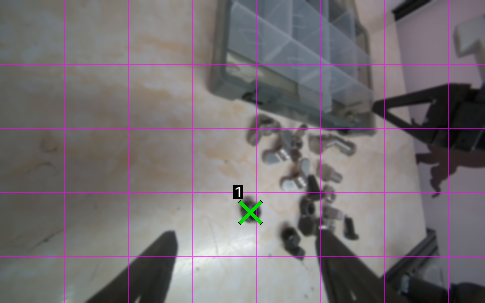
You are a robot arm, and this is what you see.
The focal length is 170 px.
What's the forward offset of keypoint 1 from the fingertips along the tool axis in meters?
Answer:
Approx. 0.081 m
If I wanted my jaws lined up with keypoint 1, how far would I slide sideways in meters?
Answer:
0.008 m to the right
